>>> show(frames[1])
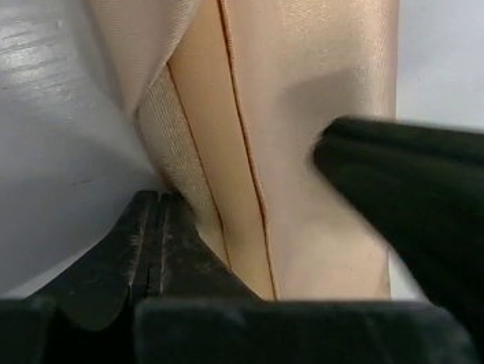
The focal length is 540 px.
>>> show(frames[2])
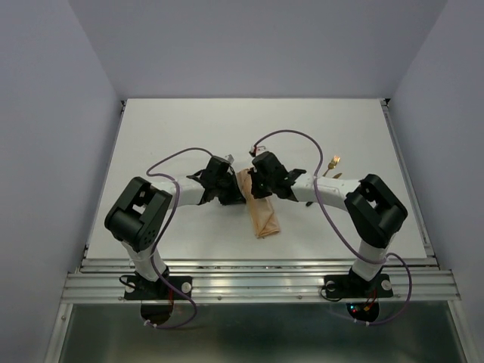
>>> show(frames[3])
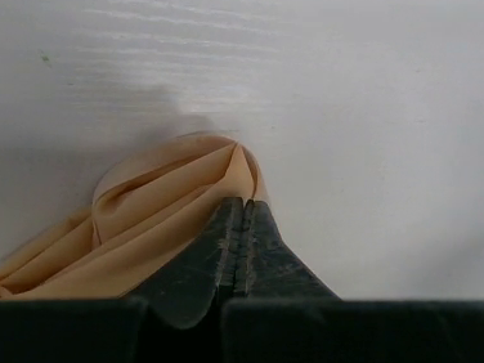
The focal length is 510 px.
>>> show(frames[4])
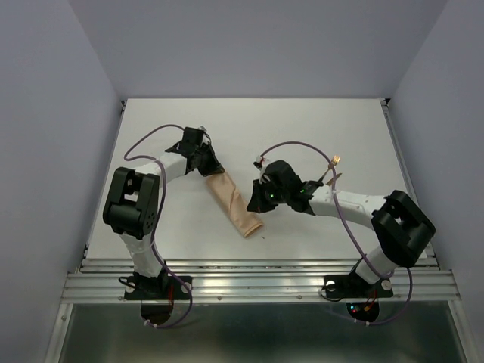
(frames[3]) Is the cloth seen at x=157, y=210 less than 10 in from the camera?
Yes.
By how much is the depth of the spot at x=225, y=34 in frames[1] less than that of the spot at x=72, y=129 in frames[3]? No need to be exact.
1 in.
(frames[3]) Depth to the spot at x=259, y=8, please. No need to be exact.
7 in.
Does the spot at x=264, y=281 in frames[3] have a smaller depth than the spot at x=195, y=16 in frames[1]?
Yes.
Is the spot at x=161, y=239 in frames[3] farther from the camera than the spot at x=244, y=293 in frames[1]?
Yes.
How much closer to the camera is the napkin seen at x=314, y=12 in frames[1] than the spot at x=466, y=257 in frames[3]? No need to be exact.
7 in.
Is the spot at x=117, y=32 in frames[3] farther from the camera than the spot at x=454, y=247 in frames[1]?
Yes.
